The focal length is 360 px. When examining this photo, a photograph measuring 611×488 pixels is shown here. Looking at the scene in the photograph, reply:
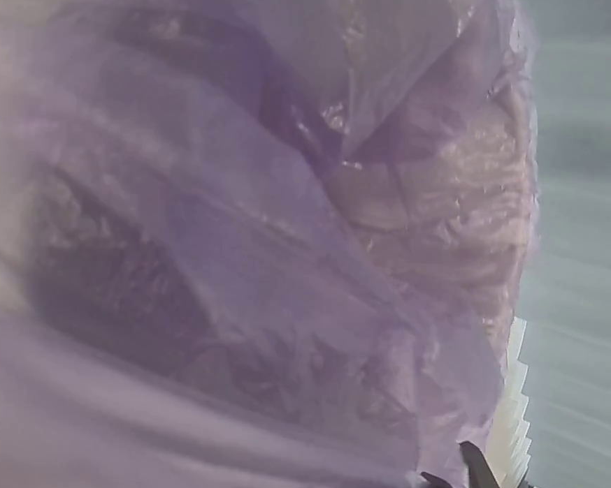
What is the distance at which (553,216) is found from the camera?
1.939 feet

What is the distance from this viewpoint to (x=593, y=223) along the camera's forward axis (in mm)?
533

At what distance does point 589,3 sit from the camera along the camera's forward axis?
331mm

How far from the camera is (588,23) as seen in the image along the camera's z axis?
1.114ft

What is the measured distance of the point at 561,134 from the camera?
0.492 metres
